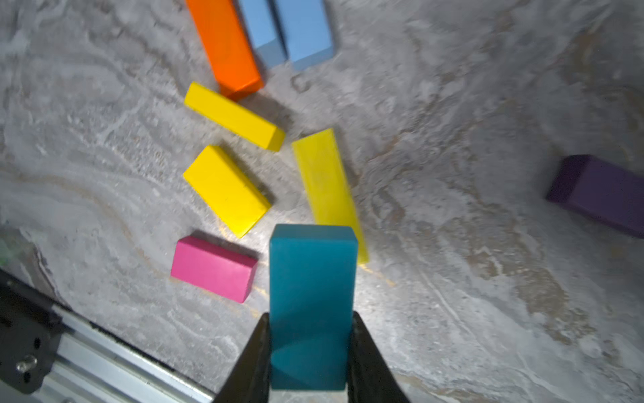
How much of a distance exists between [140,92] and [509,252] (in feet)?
0.979

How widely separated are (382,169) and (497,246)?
0.096 metres

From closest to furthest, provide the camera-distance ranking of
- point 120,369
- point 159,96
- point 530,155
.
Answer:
point 530,155 → point 159,96 → point 120,369

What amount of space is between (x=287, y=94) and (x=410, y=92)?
0.088 meters

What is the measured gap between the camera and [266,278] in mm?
181

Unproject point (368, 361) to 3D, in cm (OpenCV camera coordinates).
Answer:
(1.7, 4.6, 6.8)

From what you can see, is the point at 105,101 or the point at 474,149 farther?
the point at 105,101

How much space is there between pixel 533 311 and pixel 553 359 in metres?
0.037

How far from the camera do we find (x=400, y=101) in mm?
159

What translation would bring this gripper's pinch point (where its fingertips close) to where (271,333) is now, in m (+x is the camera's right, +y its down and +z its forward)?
(-0.015, -0.005, -0.013)

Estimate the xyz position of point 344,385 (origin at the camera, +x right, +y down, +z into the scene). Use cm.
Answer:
(1.2, 6.7, 8.6)

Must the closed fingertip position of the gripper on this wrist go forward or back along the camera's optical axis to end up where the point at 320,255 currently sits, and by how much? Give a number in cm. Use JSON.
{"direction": "back", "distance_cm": 1.8}

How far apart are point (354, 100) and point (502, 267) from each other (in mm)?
155

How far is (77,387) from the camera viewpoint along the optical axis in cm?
20.8

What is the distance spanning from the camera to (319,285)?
0.078 m

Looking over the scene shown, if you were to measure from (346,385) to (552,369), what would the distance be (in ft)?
0.617

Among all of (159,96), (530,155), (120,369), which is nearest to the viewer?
(530,155)

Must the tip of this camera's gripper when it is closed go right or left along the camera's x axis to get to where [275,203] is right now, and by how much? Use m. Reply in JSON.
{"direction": "left", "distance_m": 0.029}

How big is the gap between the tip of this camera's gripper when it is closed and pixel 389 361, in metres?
0.122

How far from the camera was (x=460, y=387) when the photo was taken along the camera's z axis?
173mm

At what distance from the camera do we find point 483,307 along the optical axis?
166 mm

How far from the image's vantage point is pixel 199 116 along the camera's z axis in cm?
17.4

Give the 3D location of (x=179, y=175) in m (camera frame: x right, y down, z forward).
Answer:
(-0.106, -0.016, 0.180)

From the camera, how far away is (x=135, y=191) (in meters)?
0.185

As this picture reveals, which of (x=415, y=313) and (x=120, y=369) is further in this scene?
(x=120, y=369)

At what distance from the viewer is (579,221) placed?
0.507 feet

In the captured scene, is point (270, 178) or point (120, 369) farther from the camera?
point (120, 369)
